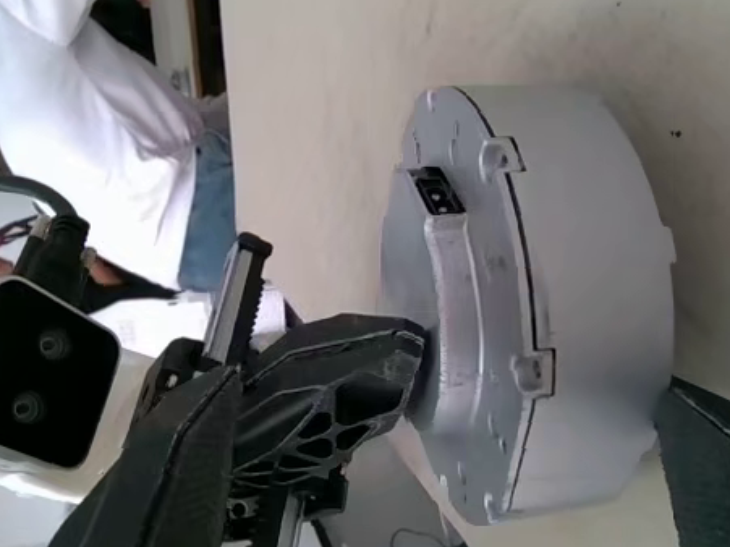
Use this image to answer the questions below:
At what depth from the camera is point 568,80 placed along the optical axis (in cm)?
14.3

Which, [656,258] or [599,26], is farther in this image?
[599,26]

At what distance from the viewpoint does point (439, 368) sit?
0.110 m

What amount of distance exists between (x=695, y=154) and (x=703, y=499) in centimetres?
5.9

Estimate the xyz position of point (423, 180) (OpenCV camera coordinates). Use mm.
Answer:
(10, -17, 115)

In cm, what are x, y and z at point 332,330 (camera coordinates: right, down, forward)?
(-0.6, 1.1, 12.3)

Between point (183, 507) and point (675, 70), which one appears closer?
point (183, 507)

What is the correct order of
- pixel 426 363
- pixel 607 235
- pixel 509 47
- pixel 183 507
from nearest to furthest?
pixel 183 507, pixel 607 235, pixel 426 363, pixel 509 47

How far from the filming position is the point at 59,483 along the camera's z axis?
0.152m

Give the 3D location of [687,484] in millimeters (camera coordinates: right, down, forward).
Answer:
(43, 28, 84)

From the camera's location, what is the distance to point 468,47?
0.589 feet

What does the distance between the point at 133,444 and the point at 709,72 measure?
0.344ft

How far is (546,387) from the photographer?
9.0 centimetres

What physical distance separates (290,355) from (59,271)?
4.02 inches

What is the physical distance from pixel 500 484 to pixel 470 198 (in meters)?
0.045

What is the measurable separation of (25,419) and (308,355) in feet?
0.248

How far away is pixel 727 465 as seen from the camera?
0.077 m

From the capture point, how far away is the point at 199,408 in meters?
0.083

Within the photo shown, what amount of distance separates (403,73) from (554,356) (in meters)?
0.153

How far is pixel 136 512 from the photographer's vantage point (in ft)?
0.218

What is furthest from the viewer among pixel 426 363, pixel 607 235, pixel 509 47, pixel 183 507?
pixel 509 47

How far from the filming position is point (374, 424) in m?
0.126

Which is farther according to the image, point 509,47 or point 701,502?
point 509,47
